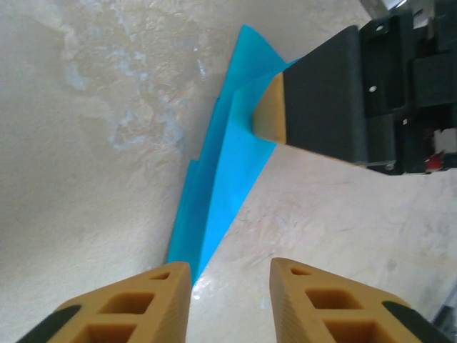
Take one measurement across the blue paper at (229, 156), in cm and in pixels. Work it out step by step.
True size ≈ 4.0 cm
Opposite edges: (203, 147), (262, 169)
Apparent size = √((262 - 203)² + (169 - 147)²) = 63 px
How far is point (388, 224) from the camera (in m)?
0.32
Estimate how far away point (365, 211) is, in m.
0.29
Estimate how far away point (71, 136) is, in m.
0.12
